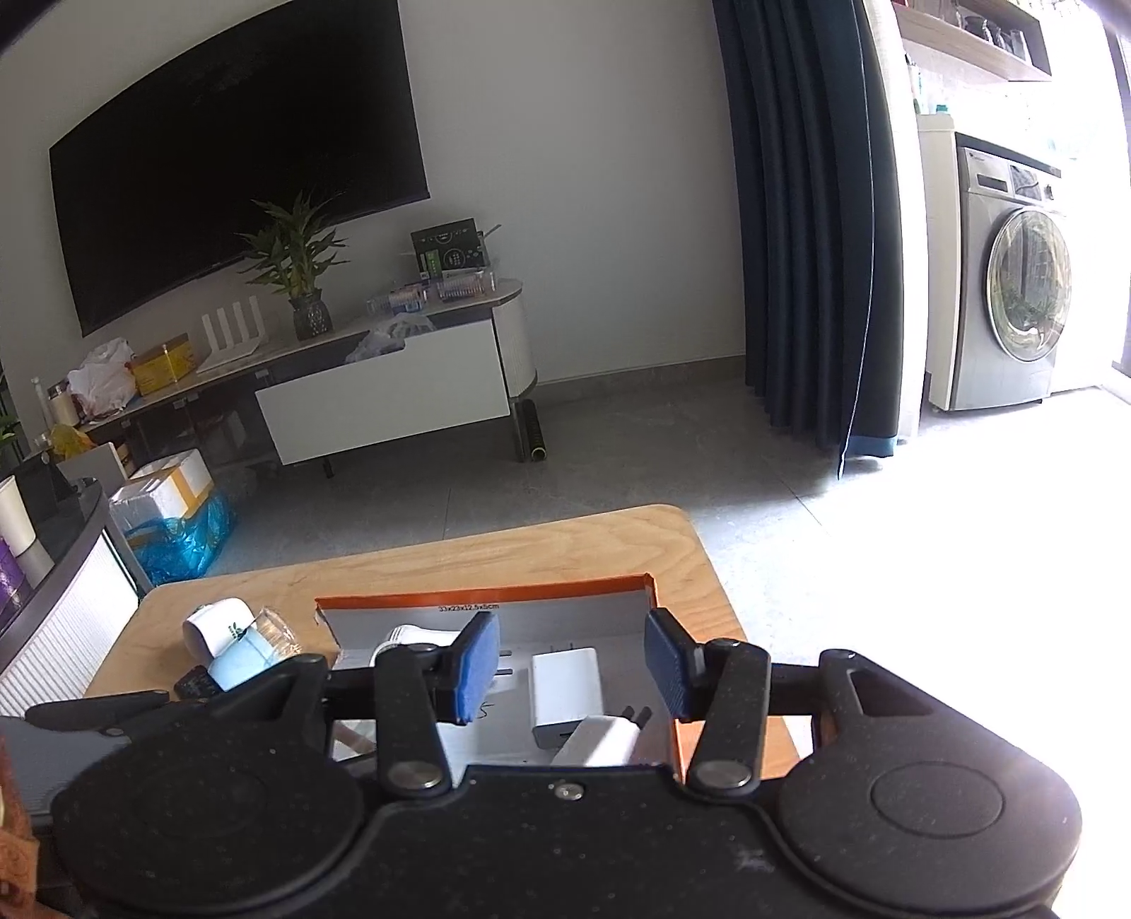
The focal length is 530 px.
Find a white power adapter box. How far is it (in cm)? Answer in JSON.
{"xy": [563, 678], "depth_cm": 27.8}
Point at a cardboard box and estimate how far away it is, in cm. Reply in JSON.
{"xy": [167, 489], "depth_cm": 106.8}
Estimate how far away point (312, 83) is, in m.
1.017
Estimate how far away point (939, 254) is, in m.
1.093
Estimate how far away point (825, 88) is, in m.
0.764
